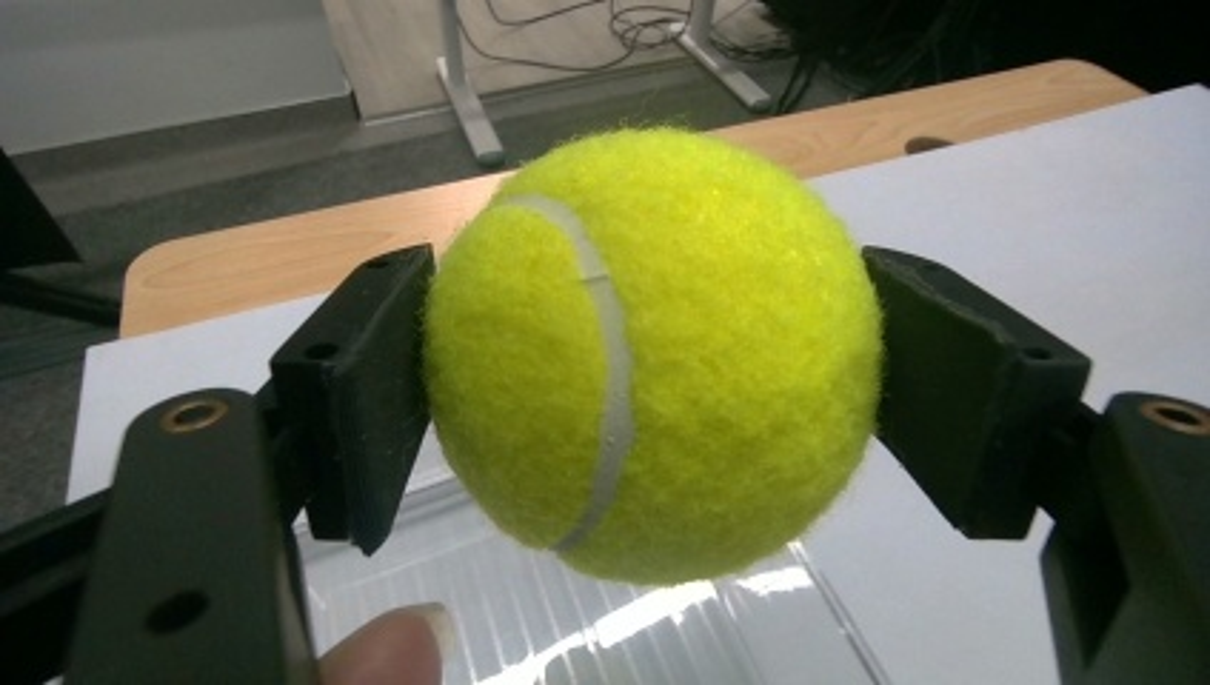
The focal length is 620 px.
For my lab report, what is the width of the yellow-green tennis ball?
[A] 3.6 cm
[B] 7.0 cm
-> B
